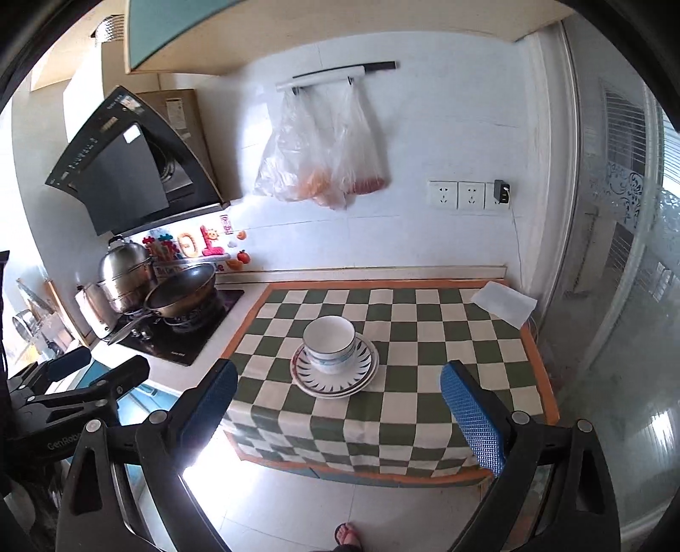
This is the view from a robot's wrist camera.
From where the picture was taken, the green-and-white checked cloth at pixel (425, 340) is about 628 mm away.
Relative to the camera, the spot at (404, 93) sits at a depth of 543 mm.
The z-distance from the camera to the spot at (412, 321) is 696 mm.
The green-and-white checked cloth at pixel (425, 340) and the spot at (412, 321) are 81 mm apart.
The z-distance from the camera to the spot at (364, 210) is 775 mm.
The range from the camera to the spot at (263, 155) is 623 mm.
The distance from the spot at (405, 140) to the spot at (364, 210) is 248 mm.
